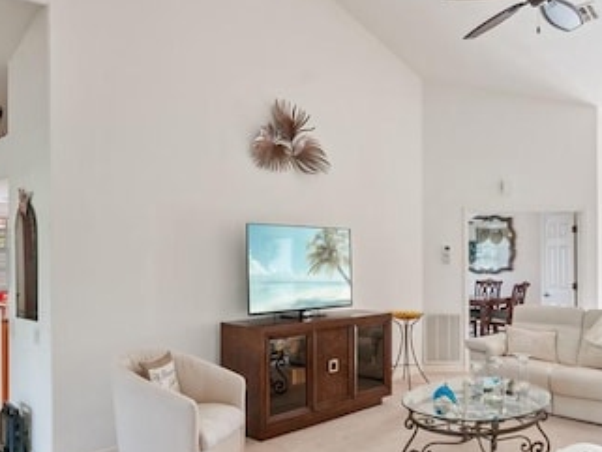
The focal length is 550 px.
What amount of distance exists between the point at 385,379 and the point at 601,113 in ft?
13.5

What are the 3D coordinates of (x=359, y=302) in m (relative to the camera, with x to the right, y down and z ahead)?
(0.62, 0.84, 5.93)

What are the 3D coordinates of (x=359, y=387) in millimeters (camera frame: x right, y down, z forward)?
(521, 1479, 4974)

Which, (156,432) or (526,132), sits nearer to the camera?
(156,432)

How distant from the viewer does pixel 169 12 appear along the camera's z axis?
431cm

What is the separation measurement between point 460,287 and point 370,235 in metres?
1.46

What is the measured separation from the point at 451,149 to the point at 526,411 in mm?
4013

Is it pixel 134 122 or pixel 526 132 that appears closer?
pixel 134 122

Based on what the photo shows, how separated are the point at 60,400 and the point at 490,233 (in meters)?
7.85

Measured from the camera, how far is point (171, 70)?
4.31 metres

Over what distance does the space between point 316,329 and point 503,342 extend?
76.2 inches

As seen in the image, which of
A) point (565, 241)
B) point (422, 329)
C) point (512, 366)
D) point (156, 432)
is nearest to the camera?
point (156, 432)

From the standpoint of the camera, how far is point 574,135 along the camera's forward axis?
21.4 feet

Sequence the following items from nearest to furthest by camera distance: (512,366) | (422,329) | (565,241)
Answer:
1. (512,366)
2. (422,329)
3. (565,241)

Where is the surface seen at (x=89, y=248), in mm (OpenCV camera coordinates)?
(-1481, 161, 3732)

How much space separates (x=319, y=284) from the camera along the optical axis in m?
5.03

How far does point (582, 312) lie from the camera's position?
5.09 m

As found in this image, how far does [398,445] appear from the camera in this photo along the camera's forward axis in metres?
4.06

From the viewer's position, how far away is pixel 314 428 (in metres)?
4.42

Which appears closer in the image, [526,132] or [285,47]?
[285,47]

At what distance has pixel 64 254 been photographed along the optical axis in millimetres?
3602

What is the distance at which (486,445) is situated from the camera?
4099 millimetres

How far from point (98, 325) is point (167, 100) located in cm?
180
